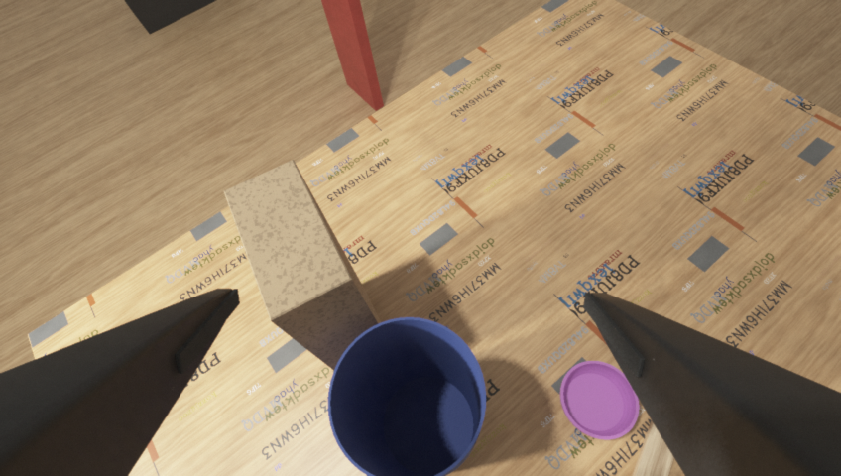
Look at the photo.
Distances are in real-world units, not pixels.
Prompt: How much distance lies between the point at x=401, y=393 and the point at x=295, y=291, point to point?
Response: 20 centimetres

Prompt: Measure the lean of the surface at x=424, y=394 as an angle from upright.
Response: 90 deg

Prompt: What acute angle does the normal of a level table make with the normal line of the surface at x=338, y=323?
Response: 90 deg

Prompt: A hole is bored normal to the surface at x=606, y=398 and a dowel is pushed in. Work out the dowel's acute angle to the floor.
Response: 90 deg

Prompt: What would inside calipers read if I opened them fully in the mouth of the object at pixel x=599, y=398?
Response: 6 centimetres

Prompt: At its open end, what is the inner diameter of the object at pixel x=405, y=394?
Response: 8 centimetres

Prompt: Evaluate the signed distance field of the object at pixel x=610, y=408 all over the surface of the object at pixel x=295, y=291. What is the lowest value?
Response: 14 centimetres

